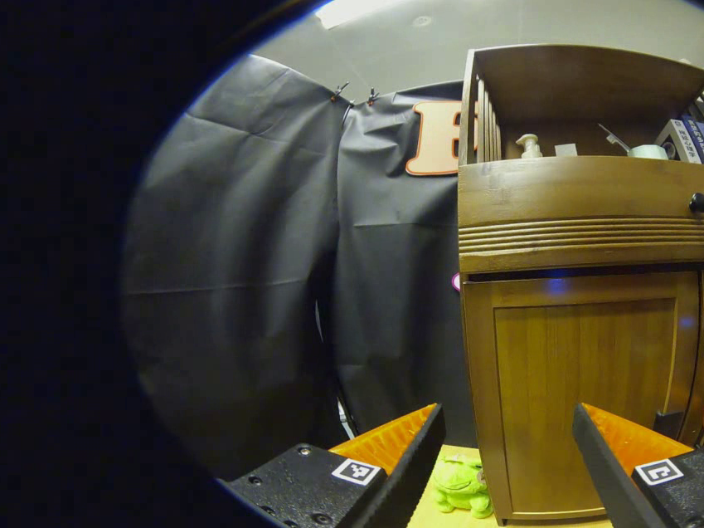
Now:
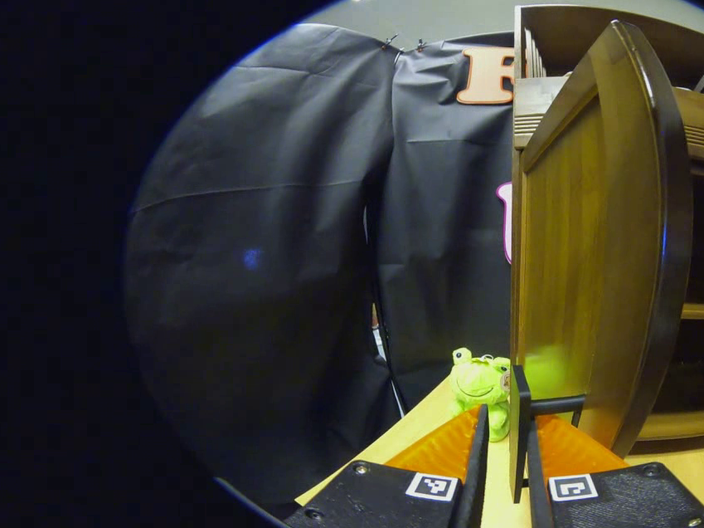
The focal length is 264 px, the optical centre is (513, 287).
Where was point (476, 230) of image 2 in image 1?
[435, 325]
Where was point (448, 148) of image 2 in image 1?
[397, 234]
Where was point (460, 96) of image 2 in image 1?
[409, 166]
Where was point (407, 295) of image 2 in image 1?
[371, 394]
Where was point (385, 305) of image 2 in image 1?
[351, 405]
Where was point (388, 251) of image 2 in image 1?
[345, 351]
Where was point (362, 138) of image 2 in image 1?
[305, 224]
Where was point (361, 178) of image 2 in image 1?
[305, 275]
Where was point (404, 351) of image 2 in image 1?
hidden
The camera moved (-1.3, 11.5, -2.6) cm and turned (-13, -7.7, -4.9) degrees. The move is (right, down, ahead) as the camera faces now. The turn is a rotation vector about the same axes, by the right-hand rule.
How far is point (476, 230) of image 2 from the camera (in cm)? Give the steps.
Same point in image 1: (435, 325)
Lens distortion: too large to triangulate
Depth ≈ 70.0 cm
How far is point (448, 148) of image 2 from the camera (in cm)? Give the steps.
Same point in image 1: (397, 234)
Lens distortion: too large to triangulate
Depth ≈ 60.2 cm
